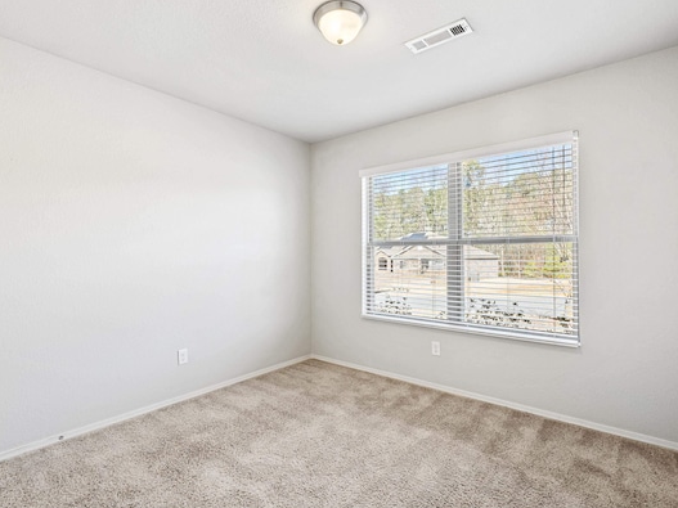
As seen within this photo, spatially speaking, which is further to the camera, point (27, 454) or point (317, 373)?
point (317, 373)

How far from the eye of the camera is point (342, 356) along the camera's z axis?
4060mm

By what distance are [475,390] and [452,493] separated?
4.57 feet

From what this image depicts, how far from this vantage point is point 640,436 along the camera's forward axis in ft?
8.26

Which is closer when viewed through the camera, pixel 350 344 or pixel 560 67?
pixel 560 67

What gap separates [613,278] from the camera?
2.63m

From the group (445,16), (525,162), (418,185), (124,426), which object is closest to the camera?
(445,16)

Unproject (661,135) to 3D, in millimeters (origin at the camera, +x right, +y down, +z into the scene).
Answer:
(2016, -740, 2491)

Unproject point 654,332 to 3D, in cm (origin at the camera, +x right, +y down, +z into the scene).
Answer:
(199, 50, 249)

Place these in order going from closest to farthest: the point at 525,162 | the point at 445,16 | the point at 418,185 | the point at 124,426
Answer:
the point at 445,16, the point at 124,426, the point at 525,162, the point at 418,185

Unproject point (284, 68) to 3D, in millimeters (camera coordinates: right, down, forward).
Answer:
(-380, -1273, 2586)

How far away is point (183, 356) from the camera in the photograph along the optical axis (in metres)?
3.04

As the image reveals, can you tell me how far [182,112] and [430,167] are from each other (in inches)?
87.5

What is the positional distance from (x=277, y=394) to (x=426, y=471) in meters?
1.49

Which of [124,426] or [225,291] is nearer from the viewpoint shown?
[124,426]

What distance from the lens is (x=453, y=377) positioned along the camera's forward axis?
330 centimetres

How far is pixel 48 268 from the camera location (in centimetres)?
230

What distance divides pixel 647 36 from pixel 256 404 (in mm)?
3569

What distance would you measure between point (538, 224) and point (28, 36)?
11.8 ft

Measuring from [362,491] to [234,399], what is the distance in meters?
1.52

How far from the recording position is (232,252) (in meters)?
3.46

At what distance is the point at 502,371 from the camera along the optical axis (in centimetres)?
305

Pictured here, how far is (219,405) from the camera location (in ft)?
9.60
